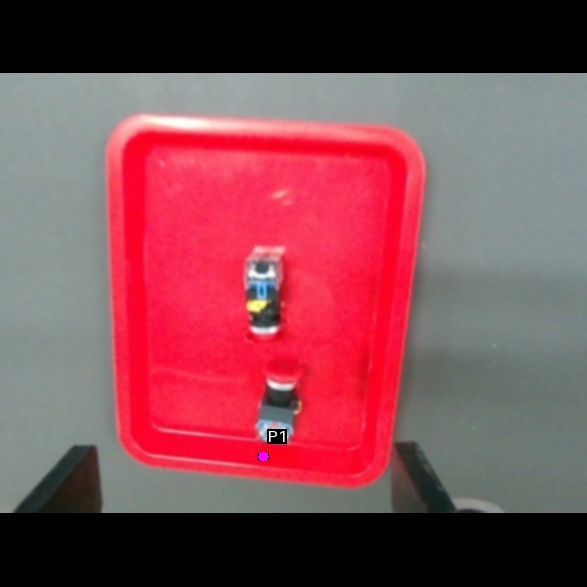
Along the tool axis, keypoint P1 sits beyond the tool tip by 32.1 cm.
